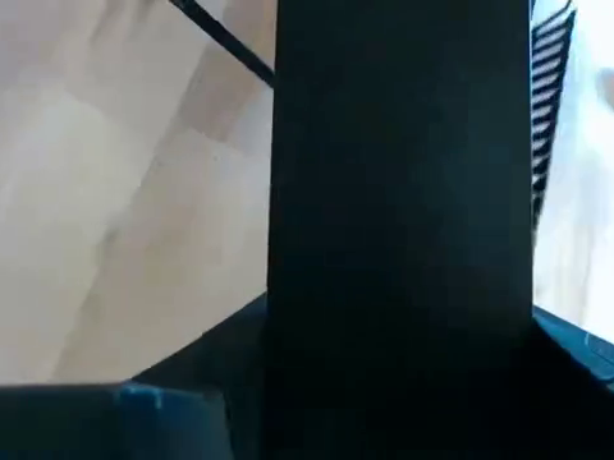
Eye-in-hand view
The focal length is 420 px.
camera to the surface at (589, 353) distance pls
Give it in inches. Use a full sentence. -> The distance from the camera to the surface at (589, 353) is 2.5 inches.
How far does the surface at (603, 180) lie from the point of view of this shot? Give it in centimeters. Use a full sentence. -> The surface at (603, 180) has a depth from the camera of 36.9 centimeters.
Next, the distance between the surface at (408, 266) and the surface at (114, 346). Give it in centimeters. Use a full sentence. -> The distance of the surface at (408, 266) from the surface at (114, 346) is about 15.5 centimeters.
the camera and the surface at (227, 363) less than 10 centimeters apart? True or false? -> True
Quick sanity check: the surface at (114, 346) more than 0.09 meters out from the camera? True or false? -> True
